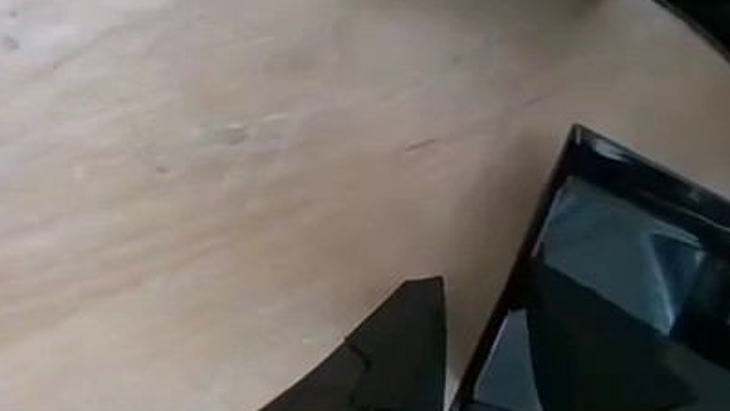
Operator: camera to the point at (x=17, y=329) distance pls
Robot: roughly 9.9 centimetres
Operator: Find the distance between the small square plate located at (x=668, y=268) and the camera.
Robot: roughly 11.8 centimetres
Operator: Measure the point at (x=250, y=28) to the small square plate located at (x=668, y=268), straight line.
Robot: roughly 9.4 centimetres
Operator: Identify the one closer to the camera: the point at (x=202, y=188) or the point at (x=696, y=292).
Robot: the point at (x=202, y=188)
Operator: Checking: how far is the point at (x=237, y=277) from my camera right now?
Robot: roughly 10.4 centimetres
